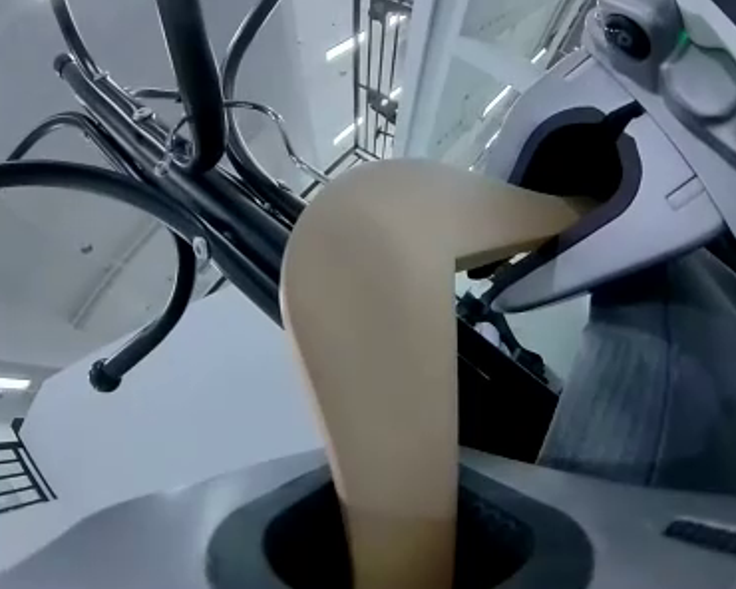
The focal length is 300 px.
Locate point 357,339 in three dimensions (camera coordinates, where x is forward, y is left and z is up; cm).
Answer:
(8.3, 0.3, -1.2)

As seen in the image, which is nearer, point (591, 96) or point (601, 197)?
point (591, 96)

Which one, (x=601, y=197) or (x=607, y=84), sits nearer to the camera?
(x=607, y=84)

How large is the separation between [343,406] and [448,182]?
0.086 meters

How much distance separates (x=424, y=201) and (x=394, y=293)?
1.44 inches

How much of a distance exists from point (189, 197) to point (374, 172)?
9.8 cm

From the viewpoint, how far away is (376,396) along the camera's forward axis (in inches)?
3.06

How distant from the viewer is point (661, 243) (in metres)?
0.071

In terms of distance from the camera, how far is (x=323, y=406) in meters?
0.076

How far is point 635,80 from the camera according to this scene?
6.8 cm

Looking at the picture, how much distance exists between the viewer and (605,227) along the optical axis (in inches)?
3.39

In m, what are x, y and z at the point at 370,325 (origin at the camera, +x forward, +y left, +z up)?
(0.085, -0.001, -0.009)

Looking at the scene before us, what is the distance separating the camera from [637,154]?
7.4 cm

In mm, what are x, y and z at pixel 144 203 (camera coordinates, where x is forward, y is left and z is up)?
(139, 121, 49)

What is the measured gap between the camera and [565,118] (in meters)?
0.094

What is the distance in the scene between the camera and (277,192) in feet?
0.500

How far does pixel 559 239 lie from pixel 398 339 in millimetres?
75

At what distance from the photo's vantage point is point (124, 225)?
13.501ft

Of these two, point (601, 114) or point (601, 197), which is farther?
point (601, 197)

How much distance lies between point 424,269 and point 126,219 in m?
5.723

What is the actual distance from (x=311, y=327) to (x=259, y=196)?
0.321 feet
